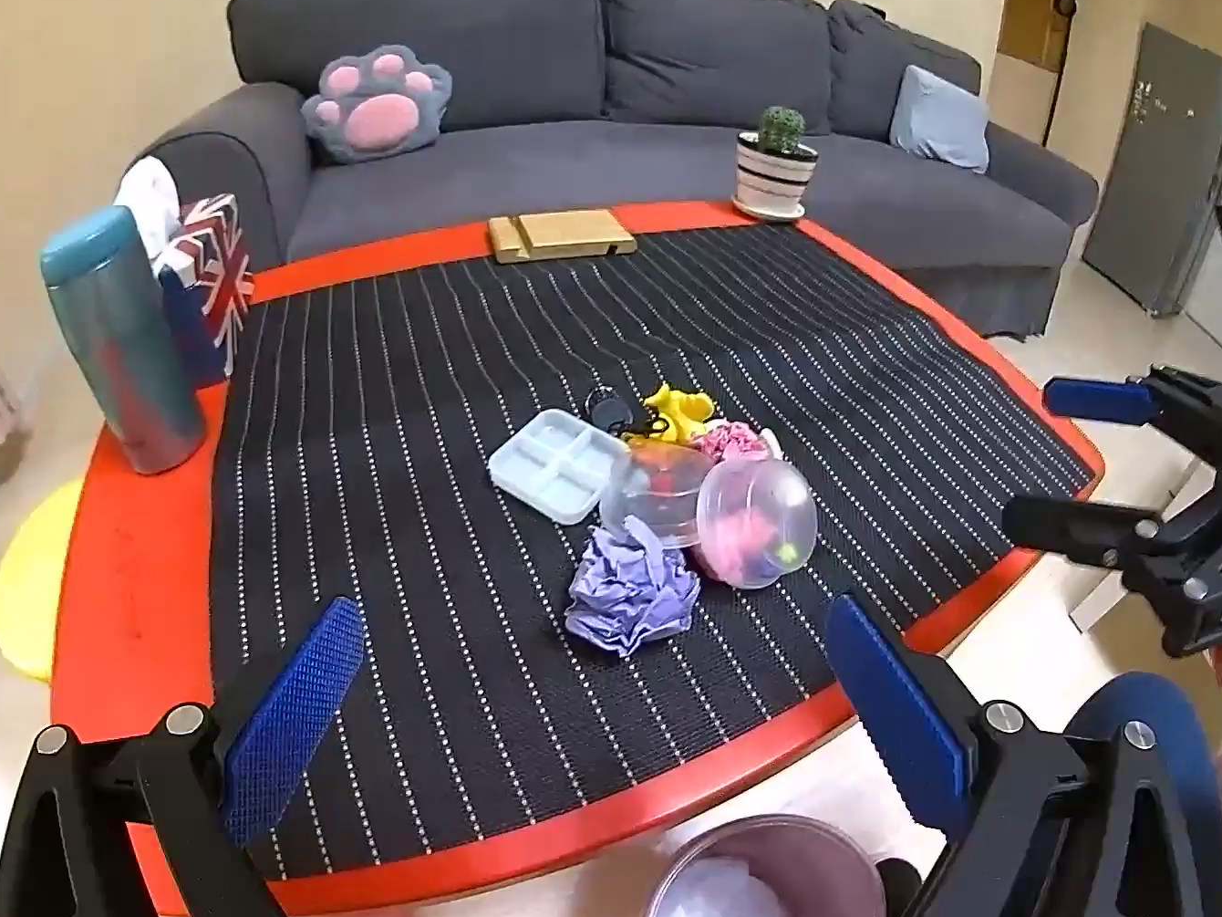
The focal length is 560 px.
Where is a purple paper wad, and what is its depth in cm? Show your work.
Pixel: (636, 589)
Edges: (612, 650), (657, 538)
Size in the image = √((657 − 612)² + (650 − 538)²) = 121 px
Actual size ≈ 4.8 cm
Distance = focal length × actual size ÷ size in the image = 560 × 4.8 ÷ 121 = 22.2 cm
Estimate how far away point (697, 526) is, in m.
0.243
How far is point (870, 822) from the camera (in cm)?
52.2
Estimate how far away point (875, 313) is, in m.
0.445
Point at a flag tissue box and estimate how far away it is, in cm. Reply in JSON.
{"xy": [205, 276], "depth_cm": 30.3}
